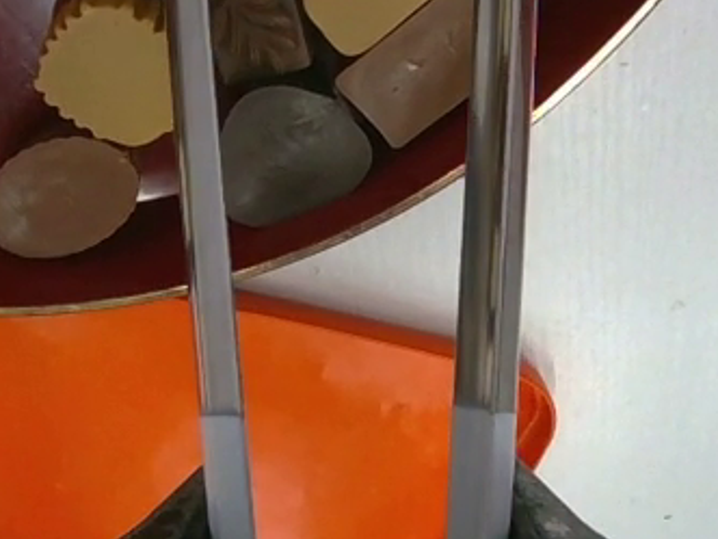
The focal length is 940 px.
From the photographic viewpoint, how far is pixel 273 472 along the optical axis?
0.271 meters

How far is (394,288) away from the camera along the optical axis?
0.243 m

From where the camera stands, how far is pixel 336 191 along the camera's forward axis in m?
0.201

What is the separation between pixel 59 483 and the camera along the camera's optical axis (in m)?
0.265

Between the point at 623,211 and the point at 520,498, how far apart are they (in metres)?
0.139

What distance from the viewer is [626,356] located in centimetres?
26.7

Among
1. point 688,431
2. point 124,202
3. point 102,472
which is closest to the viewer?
point 124,202

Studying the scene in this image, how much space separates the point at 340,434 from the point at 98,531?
0.081 m

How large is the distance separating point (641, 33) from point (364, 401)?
11.8 centimetres

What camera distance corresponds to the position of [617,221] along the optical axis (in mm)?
239

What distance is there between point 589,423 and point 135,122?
6.60 inches

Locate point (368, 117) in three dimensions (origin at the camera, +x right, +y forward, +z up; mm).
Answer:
(2, 193, 30)

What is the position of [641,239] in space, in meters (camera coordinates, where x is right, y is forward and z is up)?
(0.074, 0.243, 0.008)

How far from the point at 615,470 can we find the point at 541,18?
0.164 m

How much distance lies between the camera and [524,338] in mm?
259

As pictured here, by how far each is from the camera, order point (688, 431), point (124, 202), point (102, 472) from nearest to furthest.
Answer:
point (124, 202), point (102, 472), point (688, 431)

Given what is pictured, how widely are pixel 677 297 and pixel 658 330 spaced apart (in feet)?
0.038

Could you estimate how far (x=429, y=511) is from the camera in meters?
0.291

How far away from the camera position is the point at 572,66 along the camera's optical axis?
0.601 feet

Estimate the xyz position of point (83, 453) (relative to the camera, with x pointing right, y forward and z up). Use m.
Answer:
(-0.077, 0.258, -0.052)

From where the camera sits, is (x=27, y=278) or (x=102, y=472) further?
(x=102, y=472)

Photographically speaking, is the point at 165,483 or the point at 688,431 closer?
the point at 165,483
